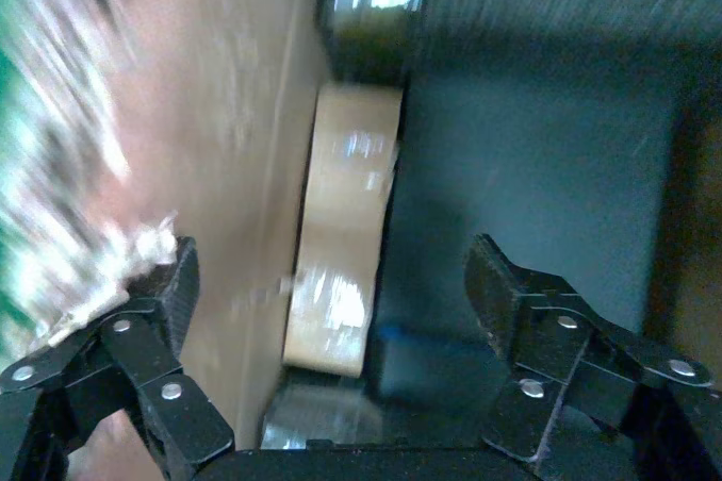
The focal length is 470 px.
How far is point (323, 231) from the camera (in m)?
0.30
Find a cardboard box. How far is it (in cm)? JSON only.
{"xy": [343, 236], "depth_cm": 29.9}
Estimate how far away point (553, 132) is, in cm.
29.9
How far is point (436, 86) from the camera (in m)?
0.31
